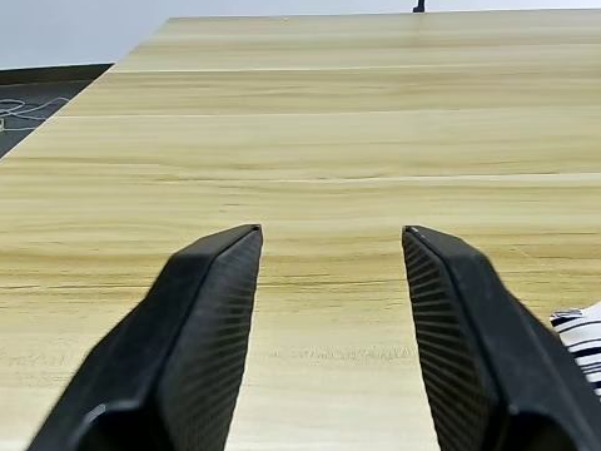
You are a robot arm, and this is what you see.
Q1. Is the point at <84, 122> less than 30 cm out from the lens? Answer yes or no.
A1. No.

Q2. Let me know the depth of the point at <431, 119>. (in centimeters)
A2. 40.1

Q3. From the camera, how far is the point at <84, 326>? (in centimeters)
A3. 24.4

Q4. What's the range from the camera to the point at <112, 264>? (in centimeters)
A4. 28.2

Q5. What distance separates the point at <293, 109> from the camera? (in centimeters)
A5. 44.1

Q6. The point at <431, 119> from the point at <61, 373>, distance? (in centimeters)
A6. 38.0

